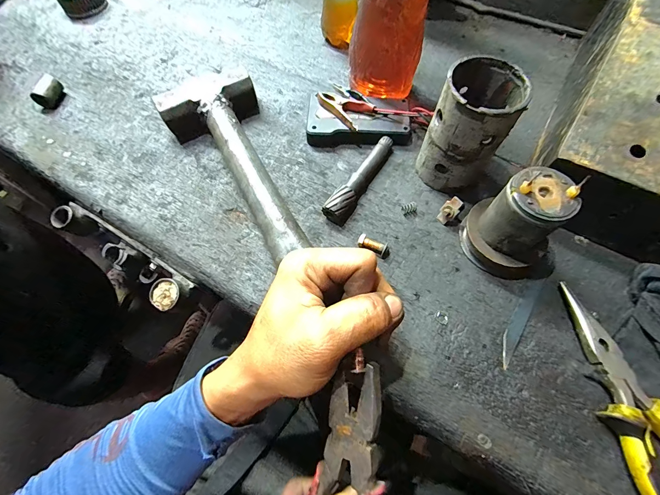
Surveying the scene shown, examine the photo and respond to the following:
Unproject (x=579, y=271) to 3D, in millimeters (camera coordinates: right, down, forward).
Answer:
(236, 23, 296)

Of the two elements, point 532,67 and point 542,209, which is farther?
point 532,67

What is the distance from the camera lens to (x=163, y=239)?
1.027 ft

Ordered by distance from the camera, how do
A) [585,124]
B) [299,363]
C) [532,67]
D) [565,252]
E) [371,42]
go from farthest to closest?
[532,67]
[371,42]
[565,252]
[585,124]
[299,363]

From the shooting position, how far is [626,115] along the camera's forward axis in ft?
0.864

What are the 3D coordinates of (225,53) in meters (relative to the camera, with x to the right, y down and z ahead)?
(-0.149, -0.277, 0.447)

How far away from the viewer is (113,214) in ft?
1.077

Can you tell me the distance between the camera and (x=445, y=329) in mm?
275

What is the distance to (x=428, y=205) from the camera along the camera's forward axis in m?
0.331

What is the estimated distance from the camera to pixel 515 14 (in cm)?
49.0

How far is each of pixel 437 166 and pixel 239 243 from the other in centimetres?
21.2

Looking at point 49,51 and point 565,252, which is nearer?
point 565,252

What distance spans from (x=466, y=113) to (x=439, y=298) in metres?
0.159

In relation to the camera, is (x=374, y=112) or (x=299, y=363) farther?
(x=374, y=112)

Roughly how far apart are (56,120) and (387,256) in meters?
0.456

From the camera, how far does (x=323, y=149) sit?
0.366 m

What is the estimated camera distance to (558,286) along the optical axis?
0.949 feet

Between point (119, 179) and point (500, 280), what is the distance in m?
0.414

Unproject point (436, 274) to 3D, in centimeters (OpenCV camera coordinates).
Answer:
(10.1, 2.6, 29.8)

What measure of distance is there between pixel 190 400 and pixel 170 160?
0.272 m

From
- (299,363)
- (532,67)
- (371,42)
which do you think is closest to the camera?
(299,363)

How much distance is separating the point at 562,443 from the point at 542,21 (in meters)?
0.570

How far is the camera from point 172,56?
17.60 inches
